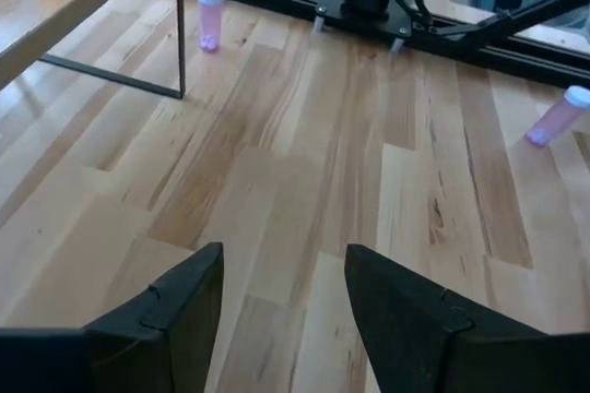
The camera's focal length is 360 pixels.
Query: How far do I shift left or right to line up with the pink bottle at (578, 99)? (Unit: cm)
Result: 29.8 right
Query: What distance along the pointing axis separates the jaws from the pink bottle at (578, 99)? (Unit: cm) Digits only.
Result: 25.7
